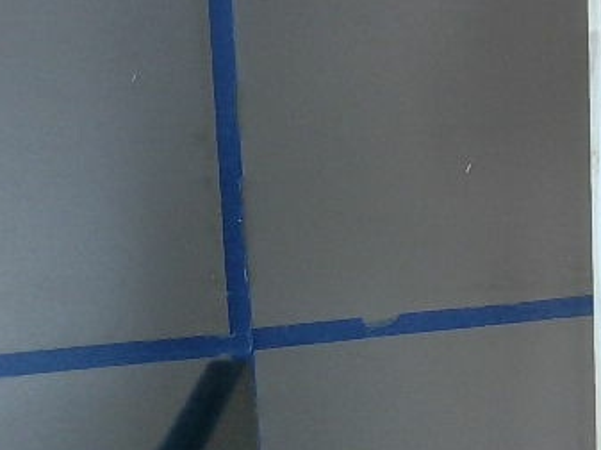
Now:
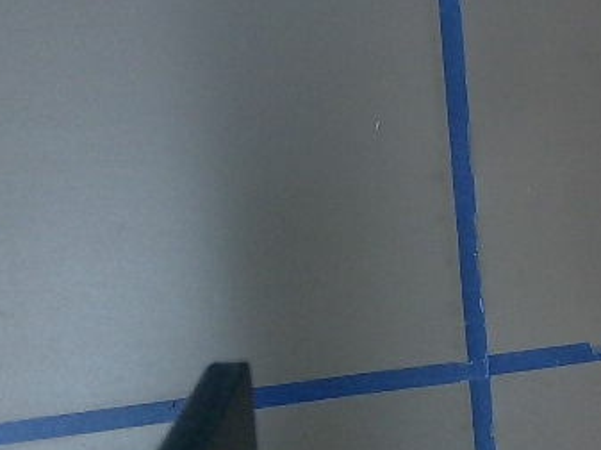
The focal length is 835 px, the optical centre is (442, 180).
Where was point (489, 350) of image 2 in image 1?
[253, 323]
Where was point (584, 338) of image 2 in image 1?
[356, 313]
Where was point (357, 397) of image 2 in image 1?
[107, 368]
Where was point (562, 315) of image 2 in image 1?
[334, 288]
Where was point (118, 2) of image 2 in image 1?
out of view
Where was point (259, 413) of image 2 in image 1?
out of view
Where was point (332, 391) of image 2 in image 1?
[79, 361]
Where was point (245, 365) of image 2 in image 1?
on the gripper
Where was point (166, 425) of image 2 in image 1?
out of view
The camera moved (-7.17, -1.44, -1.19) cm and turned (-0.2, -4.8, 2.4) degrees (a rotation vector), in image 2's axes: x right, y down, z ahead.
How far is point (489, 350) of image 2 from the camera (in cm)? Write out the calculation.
Same point in image 1: (253, 323)
Lens distortion: small
Corrected for the turn = (253, 323) rotated by (0.2, 4.8, -2.4) degrees = (331, 324)
Shift in x = 331 − 489 = -158 px
Pixels from centre = 331 − 442 = -111 px
Depth = (focal length × move right − pixels from centre × move ahead) / shift = (835 × (-7.17) − (-111) × (-1.19)) / (-158) = (-5986.95 − 132.09) / (-158) = -6119.04 / (-158) = 38.7 cm
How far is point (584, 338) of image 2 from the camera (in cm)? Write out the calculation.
Same point in image 1: (356, 313)
Lens distortion: small
Corrected for the turn = (356, 313) rotated by (0.2, 4.8, -2.4) degrees = (432, 311)
Shift in x = 432 − 584 = -152 px
Pixels from centre = 432 − 442 = -10 px
Depth = (focal length × move right − pixels from centre × move ahead) / shift = (835 × (-7.17) − (-10) × (-1.19)) / (-152) = (-5986.95 − 11.9) / (-152) = -5998.85 / (-152) = 39.5 cm
